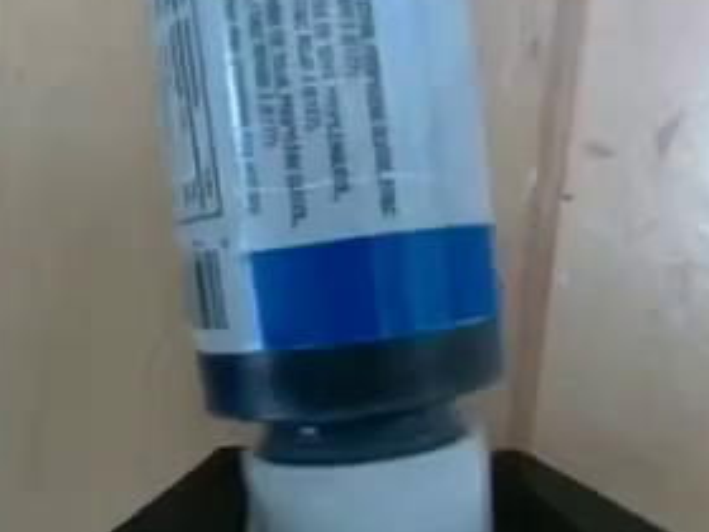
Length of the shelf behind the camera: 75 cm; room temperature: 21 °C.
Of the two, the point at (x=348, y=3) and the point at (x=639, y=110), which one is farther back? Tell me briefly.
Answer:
The point at (x=639, y=110) sits farther back.
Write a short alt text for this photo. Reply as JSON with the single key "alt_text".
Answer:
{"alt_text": "Blurry close-up of an upside-down dark bottle with a white cap and a white and blue label, above a pale wooden surface"}
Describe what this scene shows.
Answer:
A dark bottle with a white cap is seen up close, with the cap toward the bottom of the picture. Its label is whitish with lines of small print, a barcode and a blue band. Behind it is a pale, wood-like surface with a darker line running along it, and dark gripper parts show at the bottom edge.
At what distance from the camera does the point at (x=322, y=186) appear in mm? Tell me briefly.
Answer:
The depth is 82 mm.
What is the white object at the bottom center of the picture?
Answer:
It is the white cap of a bottle.
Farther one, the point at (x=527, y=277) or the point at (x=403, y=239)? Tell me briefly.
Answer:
The farther one is the point at (x=527, y=277).
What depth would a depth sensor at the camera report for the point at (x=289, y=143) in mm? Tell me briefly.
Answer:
The camera is 82 mm from the point at (x=289, y=143).
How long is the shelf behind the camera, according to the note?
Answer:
The shelf behind the camera is 75 cm long.
